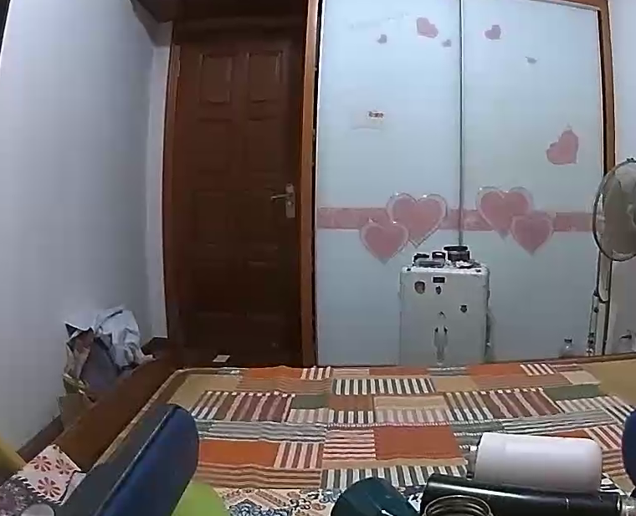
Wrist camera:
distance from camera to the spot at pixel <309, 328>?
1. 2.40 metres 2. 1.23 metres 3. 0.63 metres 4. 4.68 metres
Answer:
1. 2.40 metres
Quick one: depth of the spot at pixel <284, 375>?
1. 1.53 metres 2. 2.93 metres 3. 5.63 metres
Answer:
1. 1.53 metres
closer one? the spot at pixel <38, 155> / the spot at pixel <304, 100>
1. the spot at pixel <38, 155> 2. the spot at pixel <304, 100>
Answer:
1. the spot at pixel <38, 155>
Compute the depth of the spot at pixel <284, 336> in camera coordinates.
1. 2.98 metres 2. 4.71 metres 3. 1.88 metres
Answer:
1. 2.98 metres
